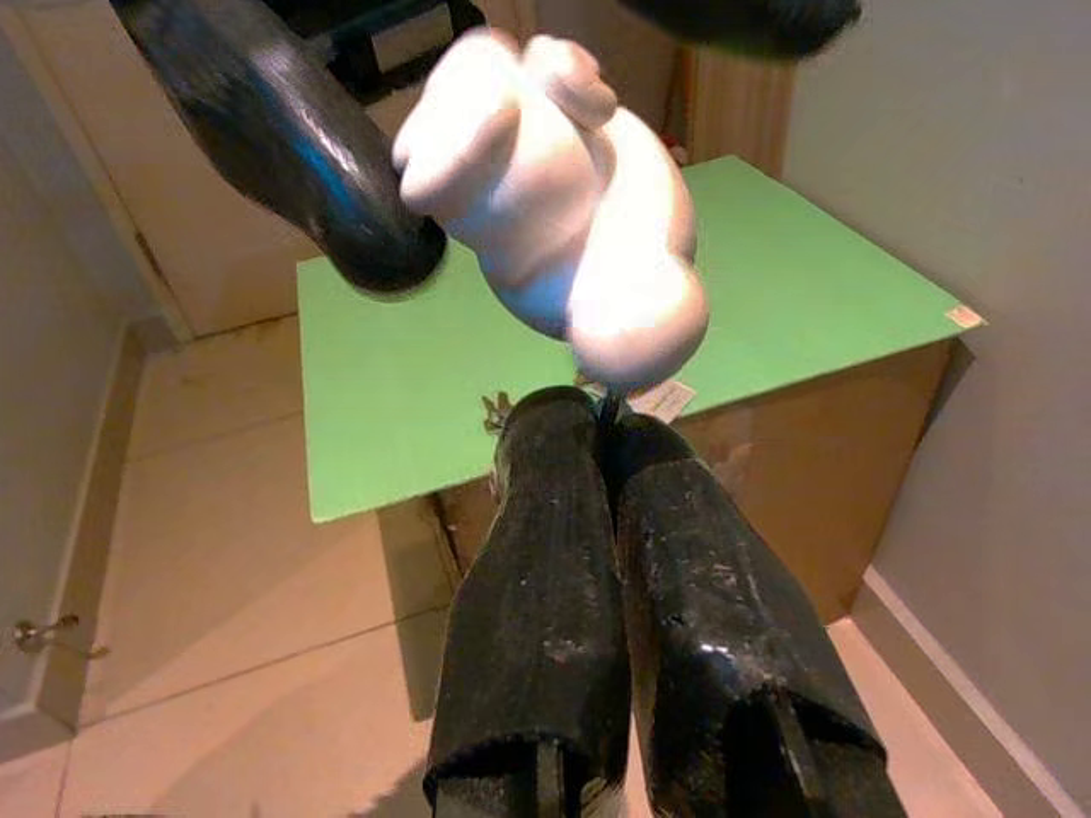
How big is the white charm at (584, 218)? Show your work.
Real size ~ 4.5 cm
Endpoints: (437, 66), (701, 339)
Size in pixels = sqrt((701 - 437)**2 + (339 - 66)**2) = 380 px
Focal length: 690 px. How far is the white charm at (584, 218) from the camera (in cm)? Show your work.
Depth = focal length * real size / size in pixels = 690 * 4.5 / 380 = 8.2 cm
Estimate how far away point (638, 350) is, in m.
0.079
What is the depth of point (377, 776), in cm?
84.7
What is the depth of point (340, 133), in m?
0.085
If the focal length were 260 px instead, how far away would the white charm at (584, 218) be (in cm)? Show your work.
Depth = focal length * real size / size in pixels = 260 * 4.5 / 380 = 3.1 cm
